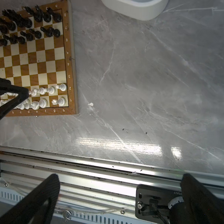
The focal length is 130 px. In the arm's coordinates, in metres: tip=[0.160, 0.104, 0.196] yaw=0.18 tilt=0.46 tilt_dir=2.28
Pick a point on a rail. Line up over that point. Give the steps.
Rail: at (99, 170)
Going straight down, the gripper lands at: (139, 126)
Offset right in the image ≈ -0.096 m
Offset up in the image ≈ -0.111 m
Image right, in the arm's axes = (cos(yaw), sin(yaw)) = (cos(0.18), sin(0.18)) = (0.984, 0.179)
Image up, in the arm's axes = (-sin(yaw), cos(yaw)) = (-0.179, 0.984)
Move = offset right * image right + offset up * image up = -0.096 * (0.984, 0.179) + (-0.111) * (-0.179, 0.984) = (-0.075, -0.126) m
New position = tip + move = (0.160, 0.104) + (-0.075, -0.126) = (0.085, -0.022) m
Length of the move = sqrt((-0.075)^2 + (-0.126)^2) = 0.147 m
Lined up before moving (within 0.02 m)? 0.147 >= 0.02, so no
